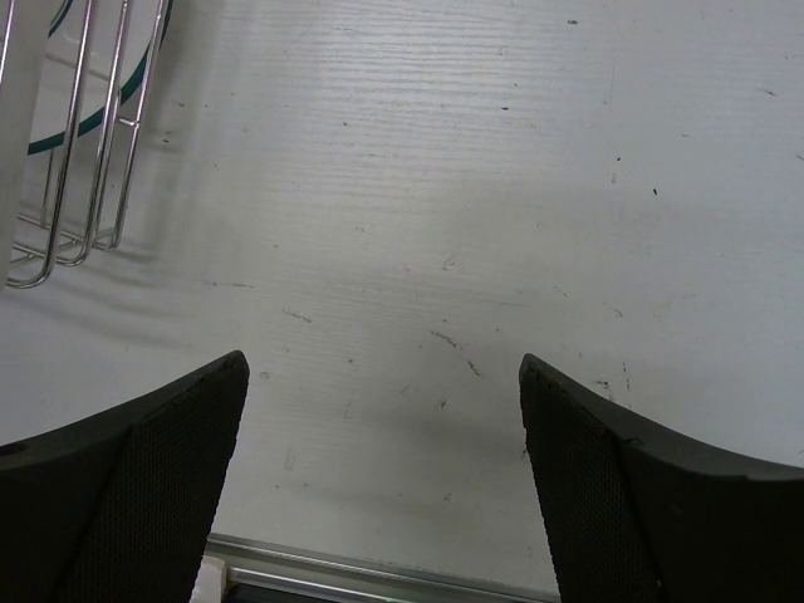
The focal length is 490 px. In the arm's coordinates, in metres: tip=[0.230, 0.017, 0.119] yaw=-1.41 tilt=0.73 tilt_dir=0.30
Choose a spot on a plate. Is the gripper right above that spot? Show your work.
Plate: pixel (63, 44)
Going straight down, the gripper lands at: (417, 306)
Gap right in the image ≈ -0.185 m
Gap up in the image ≈ 0.133 m
Image right, in the arm's axes = (cos(yaw), sin(yaw)) = (cos(-1.41), sin(-1.41)) = (0.160, -0.987)
Image up, in the arm's axes = (-sin(yaw), cos(yaw)) = (0.987, 0.160)
Move = gap right * image right + gap up * image up = -0.185 * (0.160, -0.987) + 0.133 * (0.987, 0.160) = (0.102, 0.204) m
Goal = tip + move = (0.230, 0.017) + (0.102, 0.204) = (0.332, 0.221) m
Distance to move = sqrt(0.102^2 + 0.204^2) = 0.228 m
Lined up (within 0.02 m)? 0.228 >= 0.02, so no
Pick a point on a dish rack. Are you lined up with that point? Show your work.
Dish rack: pixel (107, 238)
Going straight down, the gripper lands at: (417, 306)
Gap right in the image ≈ -0.174 m
Gap up in the image ≈ 0.034 m
Image right, in the arm's axes = (cos(yaw), sin(yaw)) = (cos(-1.41), sin(-1.41)) = (0.160, -0.987)
Image up, in the arm's axes = (-sin(yaw), cos(yaw)) = (0.987, 0.160)
Move = gap right * image right + gap up * image up = -0.174 * (0.160, -0.987) + 0.034 * (0.987, 0.160) = (0.006, 0.177) m
Goal = tip + move = (0.230, 0.017) + (0.006, 0.177) = (0.236, 0.194) m
Distance to move = sqrt(0.006^2 + 0.177^2) = 0.177 m
Lined up (within 0.02 m)? 0.177 >= 0.02, so no
